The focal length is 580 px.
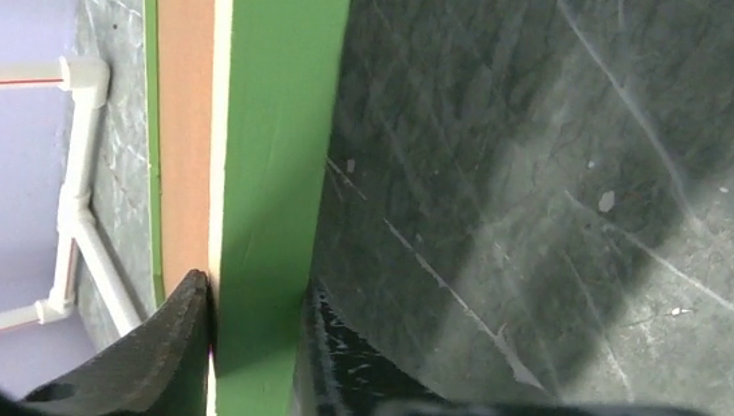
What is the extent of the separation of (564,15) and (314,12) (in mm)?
170

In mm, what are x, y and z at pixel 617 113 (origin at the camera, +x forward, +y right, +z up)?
(231, 92, 35)

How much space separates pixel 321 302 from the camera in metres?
0.12

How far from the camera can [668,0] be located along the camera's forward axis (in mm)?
213

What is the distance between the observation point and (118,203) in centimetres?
59.7

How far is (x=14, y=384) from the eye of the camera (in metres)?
0.69

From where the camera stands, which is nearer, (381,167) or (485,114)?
(485,114)

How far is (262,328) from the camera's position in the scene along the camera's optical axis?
12.7 cm

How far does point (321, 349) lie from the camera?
94 mm

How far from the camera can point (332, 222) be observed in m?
0.35

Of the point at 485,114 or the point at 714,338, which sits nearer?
the point at 714,338

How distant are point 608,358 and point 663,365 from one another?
0.066 feet

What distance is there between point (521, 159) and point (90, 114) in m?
0.48

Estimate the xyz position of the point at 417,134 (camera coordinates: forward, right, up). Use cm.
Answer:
(29.8, 2.4, 3.7)

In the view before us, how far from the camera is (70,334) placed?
0.76m

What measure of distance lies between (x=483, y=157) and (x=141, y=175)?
386mm

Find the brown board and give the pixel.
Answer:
[185, 63]
